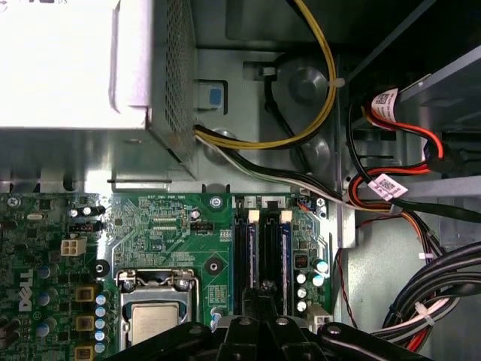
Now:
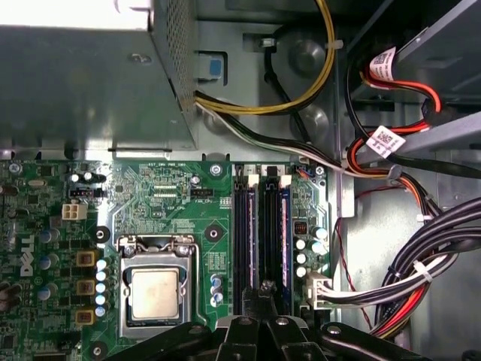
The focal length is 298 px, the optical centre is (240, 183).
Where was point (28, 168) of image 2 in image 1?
[27, 202]
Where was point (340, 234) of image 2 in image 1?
[340, 265]
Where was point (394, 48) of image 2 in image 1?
[396, 89]
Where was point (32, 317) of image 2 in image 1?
[31, 353]
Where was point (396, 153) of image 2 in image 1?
[398, 198]
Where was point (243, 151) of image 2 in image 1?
[243, 181]
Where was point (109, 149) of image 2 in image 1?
[108, 180]
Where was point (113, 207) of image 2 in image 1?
[112, 240]
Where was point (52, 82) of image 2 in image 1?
[49, 152]
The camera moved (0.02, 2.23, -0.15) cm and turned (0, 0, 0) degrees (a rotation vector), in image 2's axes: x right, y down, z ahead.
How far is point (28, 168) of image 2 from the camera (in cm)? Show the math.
Same point in image 1: (27, 202)
Lens distortion: small
Without the rotation = (27, 202) rotated by (0, 0, 0) degrees = (27, 202)
Disparity in y = 202 − 168 = 34 px
Pixels from centre = 202 − 183 = 19 px
Depth = (focal length × move down − pixels from centre × move ahead) / disparity = (298 × 2.23 − 19 × (-0.15)) / 34 = (664.54 − (-2.85)) / 34 = 667.39 / 34 = 19.6 cm
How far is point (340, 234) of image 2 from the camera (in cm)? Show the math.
Same point in image 1: (340, 265)
Lens distortion: small
Without the rotation = (340, 265) rotated by (0, 0, 0) degrees = (340, 265)
Disparity in y = 265 − 234 = 31 px
Pixels from centre = 265 − 183 = 82 px
Depth = (focal length × move down − pixels from centre × move ahead) / disparity = (298 × 2.23 − 82 × (-0.15)) / 31 = (664.54 − (-12.3)) / 31 = 676.84 / 31 = 21.8 cm
